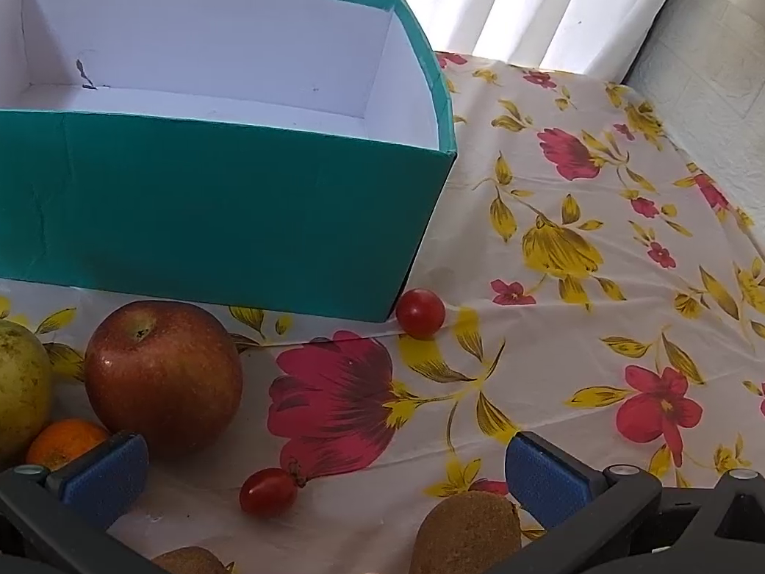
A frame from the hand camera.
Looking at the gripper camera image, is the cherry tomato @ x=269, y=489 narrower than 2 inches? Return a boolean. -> True
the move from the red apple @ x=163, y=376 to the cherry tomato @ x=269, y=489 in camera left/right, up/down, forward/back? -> 1.4 inches to the right, then 1.8 inches down, then 0.5 inches forward.
